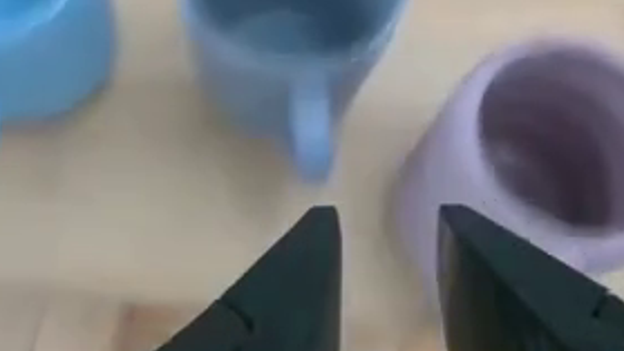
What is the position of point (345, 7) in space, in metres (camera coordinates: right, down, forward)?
(0.015, -0.075, 0.318)

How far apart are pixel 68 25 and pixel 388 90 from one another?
15.7 centimetres

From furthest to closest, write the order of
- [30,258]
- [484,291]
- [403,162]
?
[403,162] → [30,258] → [484,291]

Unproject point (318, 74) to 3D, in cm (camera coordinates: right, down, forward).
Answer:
(0.3, -3.6, 25.7)

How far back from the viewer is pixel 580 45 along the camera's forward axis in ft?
0.827

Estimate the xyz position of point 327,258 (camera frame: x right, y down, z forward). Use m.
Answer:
(0.002, 0.010, 0.088)

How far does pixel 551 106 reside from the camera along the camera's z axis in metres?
0.278

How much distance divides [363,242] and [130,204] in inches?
4.19

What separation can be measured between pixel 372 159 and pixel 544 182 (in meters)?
0.082

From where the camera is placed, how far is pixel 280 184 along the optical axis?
1.118 feet

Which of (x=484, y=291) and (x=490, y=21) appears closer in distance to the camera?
(x=484, y=291)

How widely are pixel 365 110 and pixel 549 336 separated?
289 millimetres

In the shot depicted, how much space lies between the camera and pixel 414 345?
1.551 feet

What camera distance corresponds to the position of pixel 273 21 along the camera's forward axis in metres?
0.348

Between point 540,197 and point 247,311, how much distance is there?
0.256 meters

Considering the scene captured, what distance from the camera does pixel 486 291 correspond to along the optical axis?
0.088 metres

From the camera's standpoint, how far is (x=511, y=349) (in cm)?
8.1

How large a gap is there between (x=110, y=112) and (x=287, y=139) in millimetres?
91

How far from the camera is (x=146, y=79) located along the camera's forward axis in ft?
1.148

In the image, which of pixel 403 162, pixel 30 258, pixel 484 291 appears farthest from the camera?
pixel 403 162

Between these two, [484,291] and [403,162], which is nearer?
[484,291]

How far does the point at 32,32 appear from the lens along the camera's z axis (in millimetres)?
259
